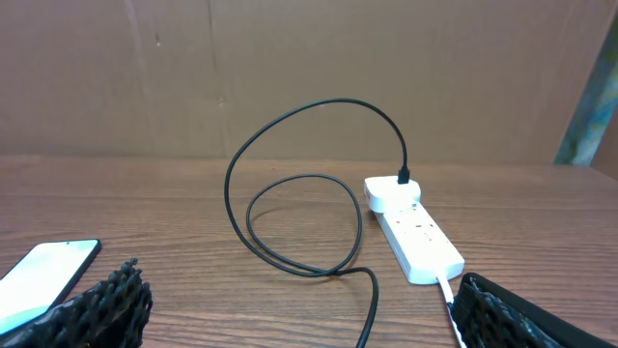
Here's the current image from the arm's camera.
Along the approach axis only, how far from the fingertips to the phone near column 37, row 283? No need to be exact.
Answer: 0.17 metres
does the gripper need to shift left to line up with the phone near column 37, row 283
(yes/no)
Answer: yes
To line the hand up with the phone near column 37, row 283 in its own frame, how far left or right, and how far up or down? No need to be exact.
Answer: left: 0.28 metres, down: 0.17 metres
